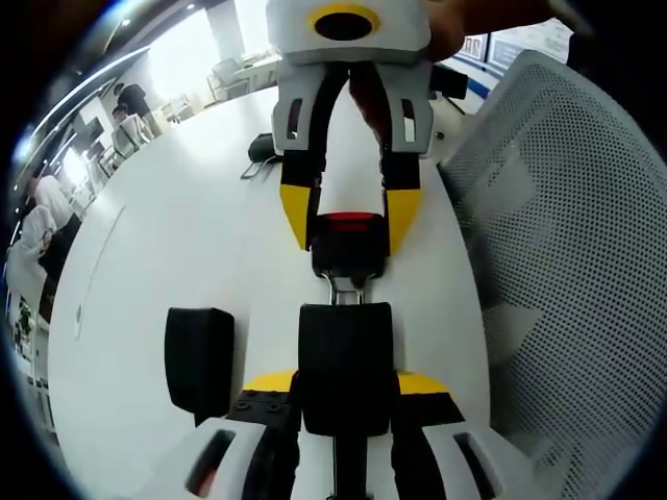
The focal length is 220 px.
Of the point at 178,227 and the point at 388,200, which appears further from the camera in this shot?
the point at 178,227

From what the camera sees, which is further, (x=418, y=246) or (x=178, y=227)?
(x=178, y=227)

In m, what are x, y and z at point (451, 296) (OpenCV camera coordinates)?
(0.075, 0.022, 0.138)

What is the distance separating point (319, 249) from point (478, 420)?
15.9cm

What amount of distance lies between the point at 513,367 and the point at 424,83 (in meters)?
0.197

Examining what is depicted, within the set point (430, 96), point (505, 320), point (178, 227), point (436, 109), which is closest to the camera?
point (430, 96)

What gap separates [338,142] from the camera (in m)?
0.236

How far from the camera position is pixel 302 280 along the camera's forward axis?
6.09 inches

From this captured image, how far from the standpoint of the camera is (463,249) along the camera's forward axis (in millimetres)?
154

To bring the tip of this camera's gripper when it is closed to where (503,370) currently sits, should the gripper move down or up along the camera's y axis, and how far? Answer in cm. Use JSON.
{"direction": "down", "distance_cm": 2.0}

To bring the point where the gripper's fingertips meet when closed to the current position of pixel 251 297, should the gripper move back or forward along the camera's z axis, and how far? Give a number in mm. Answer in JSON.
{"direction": "forward", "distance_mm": 37}

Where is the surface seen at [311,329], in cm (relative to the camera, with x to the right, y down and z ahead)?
(-1.6, 3.2, 10.7)

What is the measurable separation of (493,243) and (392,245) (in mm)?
91

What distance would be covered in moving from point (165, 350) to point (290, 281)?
0.109m

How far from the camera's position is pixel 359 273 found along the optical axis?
0.462ft

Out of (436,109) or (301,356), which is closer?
(301,356)

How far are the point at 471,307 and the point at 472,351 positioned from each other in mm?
31

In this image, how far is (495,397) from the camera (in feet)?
0.380

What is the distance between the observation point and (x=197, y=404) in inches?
3.85

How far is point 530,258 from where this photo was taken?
11.5 centimetres

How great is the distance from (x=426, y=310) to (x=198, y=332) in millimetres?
148

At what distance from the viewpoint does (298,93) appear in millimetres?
103

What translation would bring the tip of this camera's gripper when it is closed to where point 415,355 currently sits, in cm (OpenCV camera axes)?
(4.1, -0.2, 0.8)

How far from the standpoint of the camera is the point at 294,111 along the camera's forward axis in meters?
0.113

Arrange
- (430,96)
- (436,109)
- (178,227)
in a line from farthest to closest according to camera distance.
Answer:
(436,109)
(178,227)
(430,96)

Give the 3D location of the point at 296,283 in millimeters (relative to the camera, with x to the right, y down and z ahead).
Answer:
(-33, 13, 154)

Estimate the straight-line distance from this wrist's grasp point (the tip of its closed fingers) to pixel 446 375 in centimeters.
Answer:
6.2
